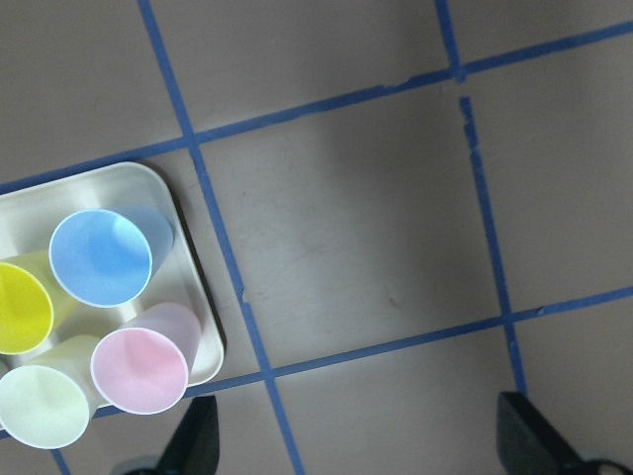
Q1. Determine how far the end effector tips are from the yellow cup. (Unit: centimetres)
A1. 30.9cm.

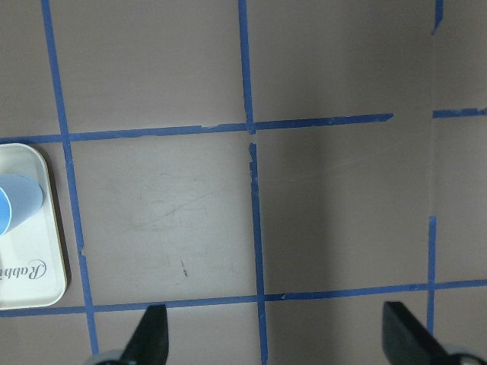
Q2. Determine how far the end effector tips are from the blue cup. (Unit: centimetres)
A2. 38.0cm.

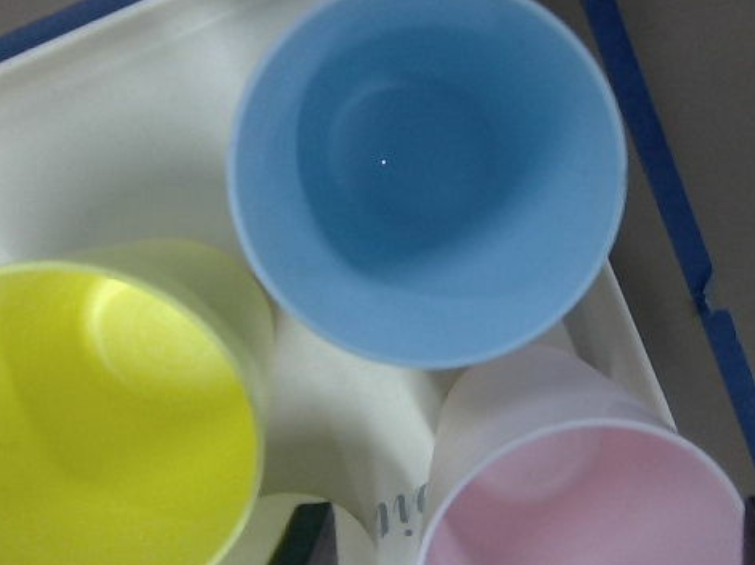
Q3. Determine how far the end effector tips are from the yellow cup at [111, 361]. (Unit: centimetres)
A3. 13.3cm.

